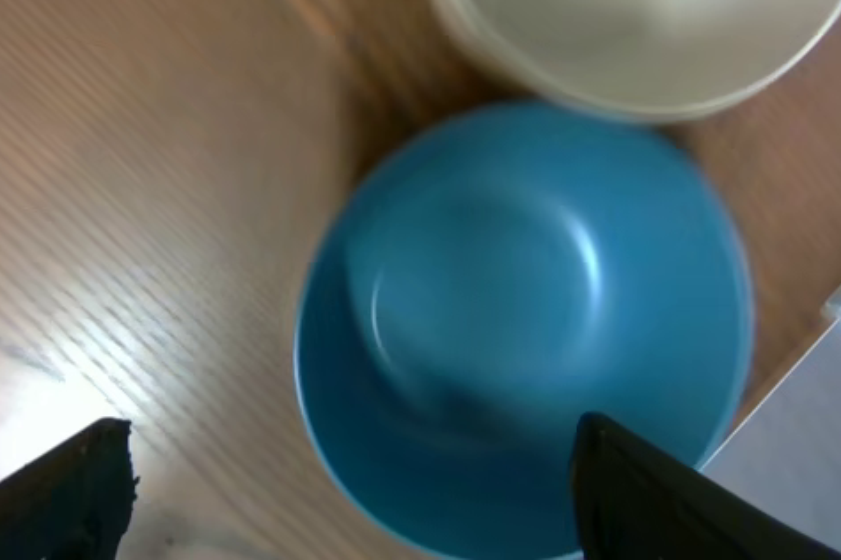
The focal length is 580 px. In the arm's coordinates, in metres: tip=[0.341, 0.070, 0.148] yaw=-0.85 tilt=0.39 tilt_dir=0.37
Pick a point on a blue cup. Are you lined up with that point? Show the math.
Blue cup: at (526, 291)
Where the gripper would land: (294, 315)
Error right in the image ~ 0.108 m
Error up in the image ~ -0.003 m
Image right, in the arm's axes = (cos(yaw), sin(yaw)) = (cos(-0.85), sin(-0.85)) = (0.660, -0.751)
Image up, in the arm's axes = (-sin(yaw), cos(yaw)) = (0.751, 0.660)
Move = error right * image right + error up * image up = 0.108 * (0.660, -0.751) + (-0.003) * (0.751, 0.660) = (0.069, -0.083) m
Target = tip + move = (0.341, 0.070) + (0.069, -0.083) = (0.410, -0.013) m
Distance to move = sqrt(0.069**2 + (-0.083)**2) = 0.108 m
Lined up (within 0.02 m)? 0.108 >= 0.02, so no
